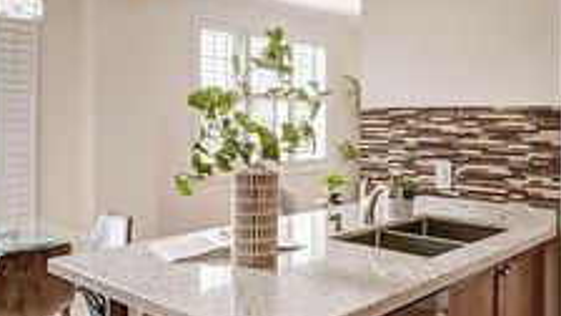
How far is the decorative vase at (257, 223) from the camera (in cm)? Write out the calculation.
Endpoints: (254, 166), (254, 268)
Actual span ≈ 30.8 cm
Apparent span = 268 - 166 = 102 px
Focal length ≈ 560 px
Distance from the camera = focal length × actual span / apparent span = 560 × 30.8 / 102 = 169.1 cm
